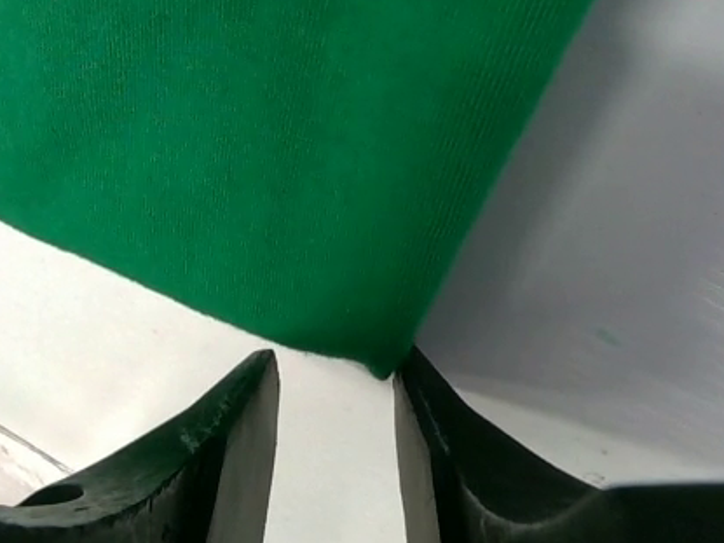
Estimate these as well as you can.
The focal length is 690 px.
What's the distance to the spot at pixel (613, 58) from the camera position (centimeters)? 8.8cm.
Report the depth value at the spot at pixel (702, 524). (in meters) 0.033m.
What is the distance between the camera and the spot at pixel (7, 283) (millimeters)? 230mm.
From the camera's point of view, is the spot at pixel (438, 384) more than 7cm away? Yes.
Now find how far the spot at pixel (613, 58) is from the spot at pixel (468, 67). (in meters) 0.018m.
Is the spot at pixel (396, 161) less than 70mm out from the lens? No.
